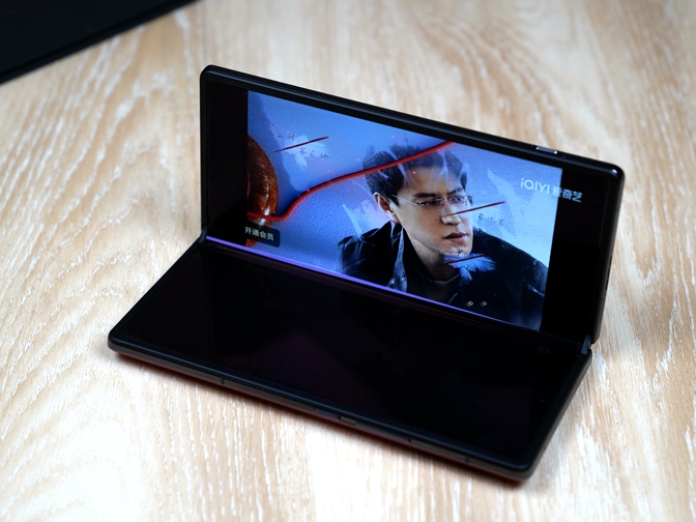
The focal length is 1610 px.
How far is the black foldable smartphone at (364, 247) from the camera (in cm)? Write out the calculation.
Edges: (202, 207), (599, 335)
Real span across the line of sight ~ 14.7 cm
Apparent span = sqrt((599 - 202)**2 + (335 - 207)**2) = 417 px
Distance from the camera = focal length * real span / apparent span = 1610 * 14.7 / 417 = 56.8 cm
